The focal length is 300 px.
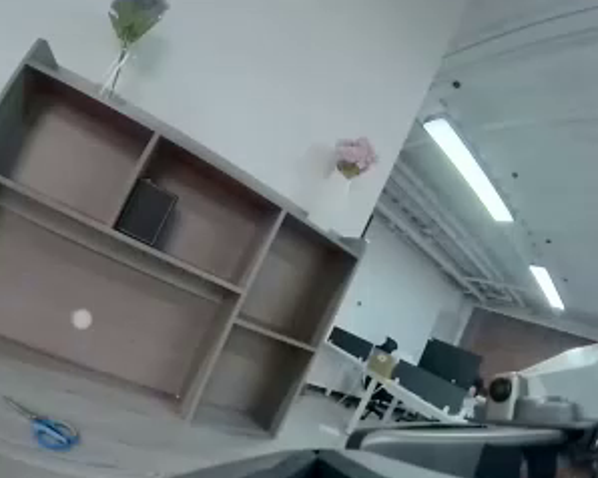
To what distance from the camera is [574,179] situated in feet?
5.35

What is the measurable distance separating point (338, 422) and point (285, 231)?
9.152 feet

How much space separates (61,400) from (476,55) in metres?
2.01

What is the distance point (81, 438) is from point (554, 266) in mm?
3869

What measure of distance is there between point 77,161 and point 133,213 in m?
0.16

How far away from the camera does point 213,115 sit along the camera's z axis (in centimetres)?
62.0

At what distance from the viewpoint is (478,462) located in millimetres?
81

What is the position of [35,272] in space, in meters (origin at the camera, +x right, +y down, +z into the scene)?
(-0.478, 0.037, 0.453)

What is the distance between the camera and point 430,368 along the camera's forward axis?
6.933 ft

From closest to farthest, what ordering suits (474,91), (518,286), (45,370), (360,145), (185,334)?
(45,370)
(185,334)
(360,145)
(474,91)
(518,286)

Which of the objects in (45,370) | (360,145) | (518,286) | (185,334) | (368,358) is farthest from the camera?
(518,286)

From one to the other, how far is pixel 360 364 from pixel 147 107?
8.881 feet

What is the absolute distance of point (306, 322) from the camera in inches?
26.96

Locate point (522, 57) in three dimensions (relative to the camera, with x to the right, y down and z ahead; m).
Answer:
(1.046, -0.935, 1.200)

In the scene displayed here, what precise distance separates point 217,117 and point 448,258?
389.3 cm

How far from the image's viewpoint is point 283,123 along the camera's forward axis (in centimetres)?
69.2

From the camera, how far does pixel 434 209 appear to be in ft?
9.62

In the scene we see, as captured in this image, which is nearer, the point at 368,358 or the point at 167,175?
the point at 167,175

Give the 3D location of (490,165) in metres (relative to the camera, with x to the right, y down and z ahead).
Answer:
(1.414, -0.601, 2.062)

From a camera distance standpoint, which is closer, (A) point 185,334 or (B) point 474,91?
(A) point 185,334

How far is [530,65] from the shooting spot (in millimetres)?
1208

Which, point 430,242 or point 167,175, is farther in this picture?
point 430,242

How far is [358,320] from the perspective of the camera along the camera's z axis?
3.50 meters
